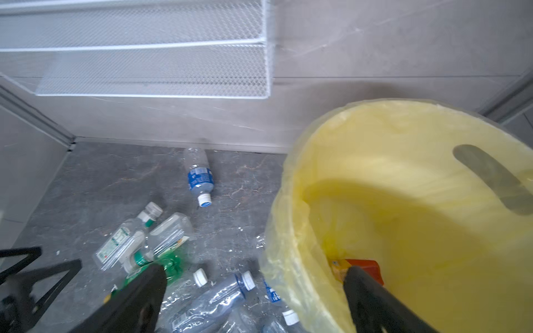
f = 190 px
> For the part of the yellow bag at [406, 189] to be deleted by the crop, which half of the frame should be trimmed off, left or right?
right
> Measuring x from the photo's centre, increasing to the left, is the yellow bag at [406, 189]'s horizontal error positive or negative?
negative
